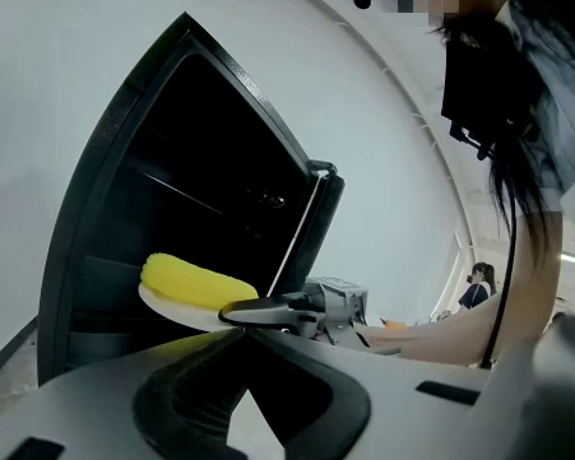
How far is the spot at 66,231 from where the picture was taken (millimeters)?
The spot at 66,231 appears at a camera distance of 102 mm.
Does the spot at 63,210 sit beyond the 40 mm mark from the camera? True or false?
true
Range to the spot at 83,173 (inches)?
The distance between the lens and the spot at 83,173 is 4.1 in.
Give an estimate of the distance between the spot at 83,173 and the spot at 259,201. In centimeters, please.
A string stretched from the spot at 83,173 to the spot at 259,201 would measure 33.6 cm.
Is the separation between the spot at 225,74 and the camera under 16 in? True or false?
true
